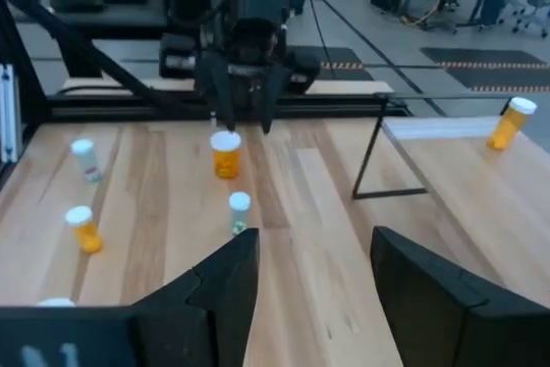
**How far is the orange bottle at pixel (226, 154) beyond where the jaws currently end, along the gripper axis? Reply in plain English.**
For the fingertips to be even with the orange bottle at pixel (226, 154), the arm must advance 15.4 inches.

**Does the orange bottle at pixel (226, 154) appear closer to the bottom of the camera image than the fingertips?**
No.

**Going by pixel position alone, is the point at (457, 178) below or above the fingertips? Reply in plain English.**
The point at (457, 178) appears above the fingertips in the image.

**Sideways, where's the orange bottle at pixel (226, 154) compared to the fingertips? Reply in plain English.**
The lateral move that lines the hand up with the orange bottle at pixel (226, 154) is 4.0 inches to the left.

